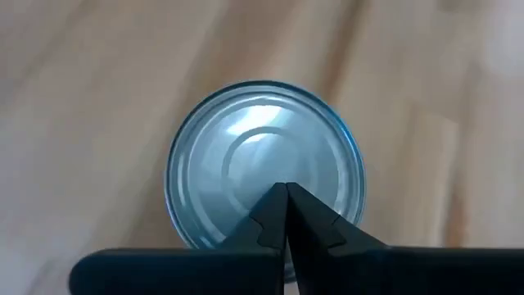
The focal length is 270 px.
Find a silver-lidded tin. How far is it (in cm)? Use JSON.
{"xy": [263, 136], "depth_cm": 12.4}
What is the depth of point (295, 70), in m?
0.163
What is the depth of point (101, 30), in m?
0.143
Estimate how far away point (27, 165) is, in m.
0.120
